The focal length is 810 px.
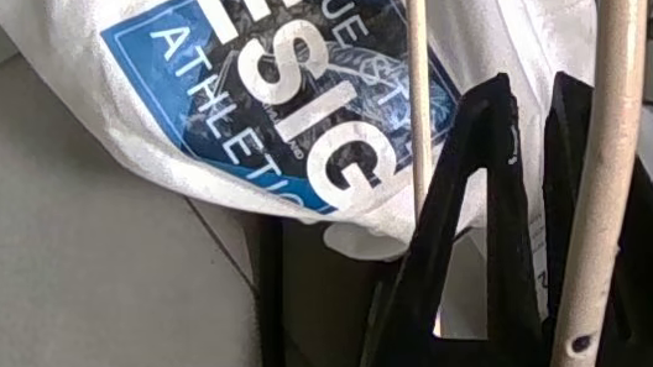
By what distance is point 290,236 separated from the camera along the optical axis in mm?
807

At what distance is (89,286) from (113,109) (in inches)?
15.75

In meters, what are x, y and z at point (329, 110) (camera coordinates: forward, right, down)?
(0.424, 0.003, -0.038)

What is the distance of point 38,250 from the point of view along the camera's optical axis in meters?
0.76

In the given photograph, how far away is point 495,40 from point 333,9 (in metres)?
0.09

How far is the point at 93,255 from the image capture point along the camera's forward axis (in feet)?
2.54

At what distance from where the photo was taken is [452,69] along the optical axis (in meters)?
0.43

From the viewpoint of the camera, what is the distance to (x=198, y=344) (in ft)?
2.65

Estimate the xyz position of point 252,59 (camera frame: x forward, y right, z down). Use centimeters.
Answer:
(41.4, -3.6, -6.3)

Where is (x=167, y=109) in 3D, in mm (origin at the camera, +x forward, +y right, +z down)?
(408, -75, -37)

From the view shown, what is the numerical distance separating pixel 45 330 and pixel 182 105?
1.415 feet

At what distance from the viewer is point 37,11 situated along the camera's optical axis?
0.40m

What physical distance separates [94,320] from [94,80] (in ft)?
1.39

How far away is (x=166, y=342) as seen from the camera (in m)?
0.80

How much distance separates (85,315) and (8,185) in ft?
0.44

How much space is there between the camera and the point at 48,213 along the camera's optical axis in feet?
2.50

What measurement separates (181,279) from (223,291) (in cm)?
4.1

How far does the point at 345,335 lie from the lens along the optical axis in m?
0.84
